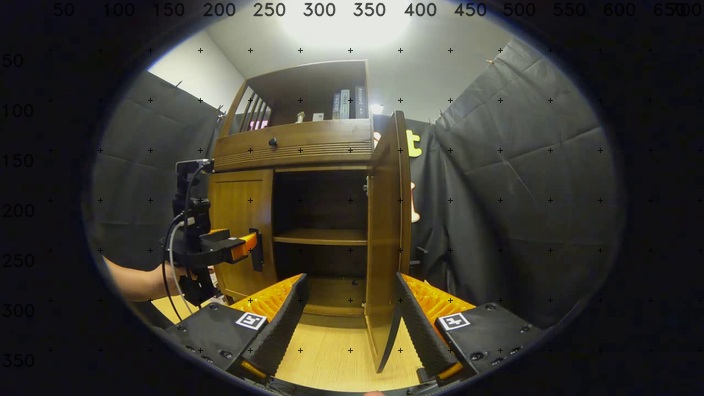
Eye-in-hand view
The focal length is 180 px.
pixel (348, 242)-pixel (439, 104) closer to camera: Pixel (348, 242)
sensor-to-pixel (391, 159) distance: 19.7 cm
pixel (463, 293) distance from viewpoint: 72.4 cm
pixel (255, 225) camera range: 45.2 cm
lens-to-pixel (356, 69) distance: 54.4 cm
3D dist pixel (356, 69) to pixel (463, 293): 138.3 cm
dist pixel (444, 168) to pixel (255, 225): 115.4 cm
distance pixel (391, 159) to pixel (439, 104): 156.4 cm
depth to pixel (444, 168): 107.3 cm
